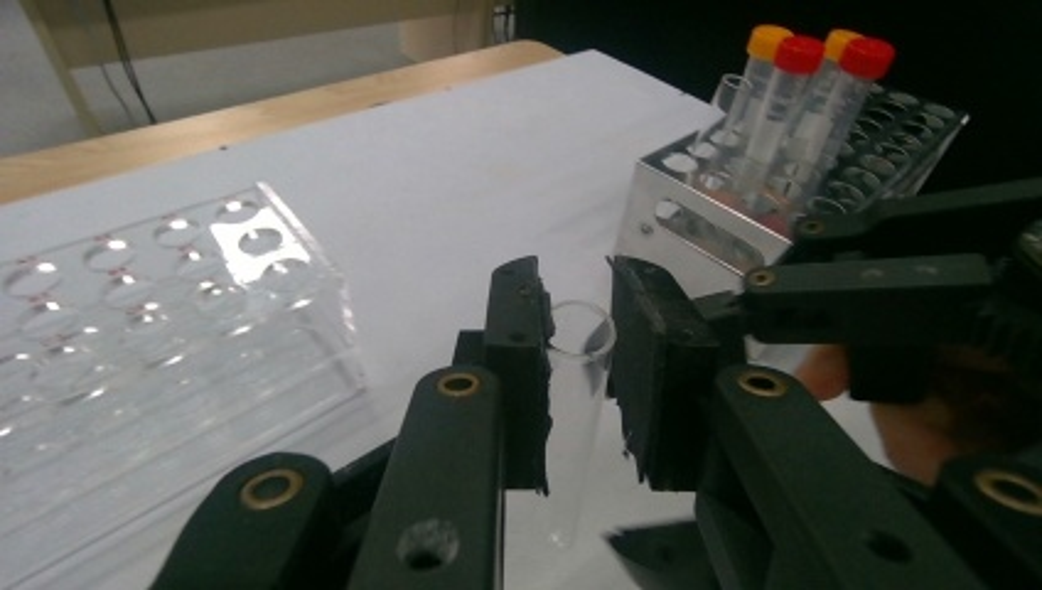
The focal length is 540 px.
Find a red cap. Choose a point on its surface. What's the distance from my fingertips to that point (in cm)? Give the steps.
Where the fingertips would meet: pixel (568, 304), depth ~ 11.2 cm
Red cap: pixel (866, 60), depth ~ 24.8 cm
Ahead = object depth - fingertip depth = 24.8 - 11.2 = 13.6 cm
Right of the fingertips ~ 15.2 cm
Down from the fingertips ~ -11.2 cm
Total distance = sqrt(ahead**2 + right**2 + down**2) = sqrt(13.6**2 + 15.2**2 + (-11.2)**2) = 23.3 cm
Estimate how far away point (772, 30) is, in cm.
28.1
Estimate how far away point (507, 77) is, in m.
0.52
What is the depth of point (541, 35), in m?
1.40
